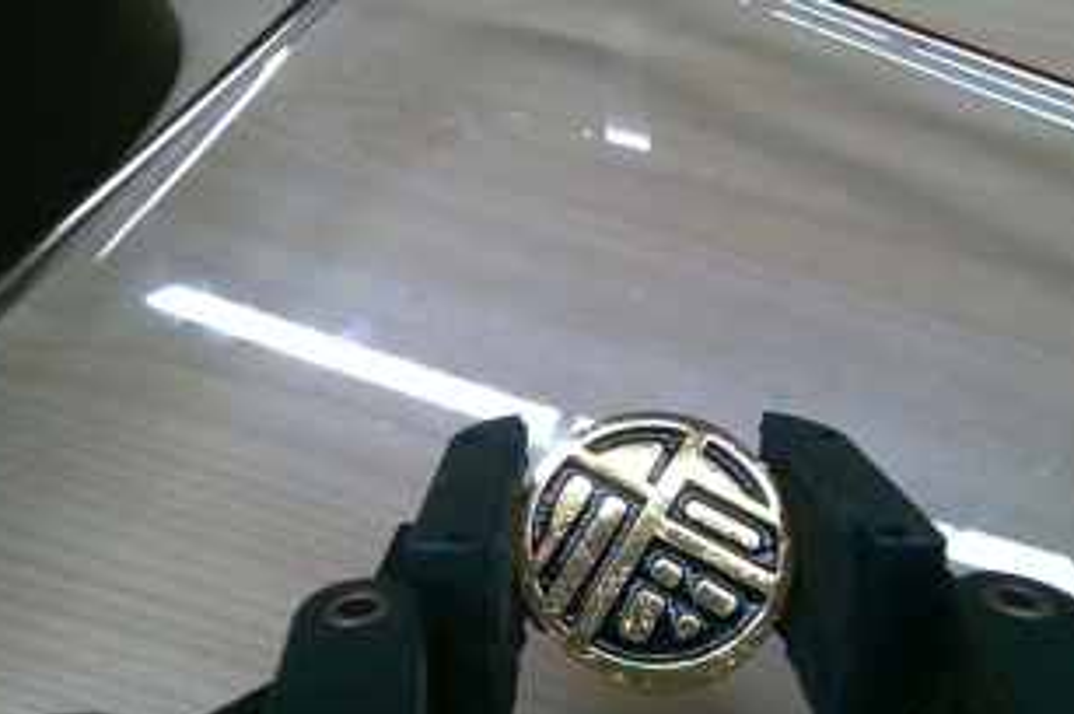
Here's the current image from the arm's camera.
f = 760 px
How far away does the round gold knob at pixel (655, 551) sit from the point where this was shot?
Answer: about 0.079 meters
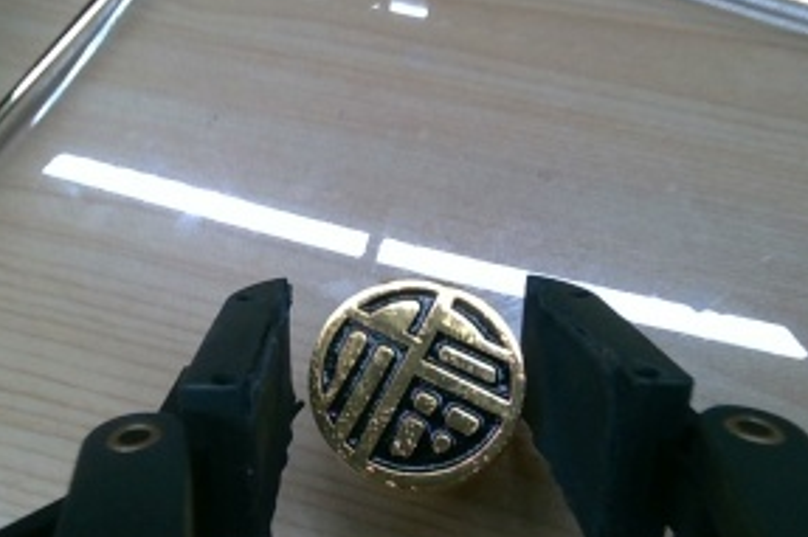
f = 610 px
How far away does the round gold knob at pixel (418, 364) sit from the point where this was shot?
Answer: about 0.084 meters
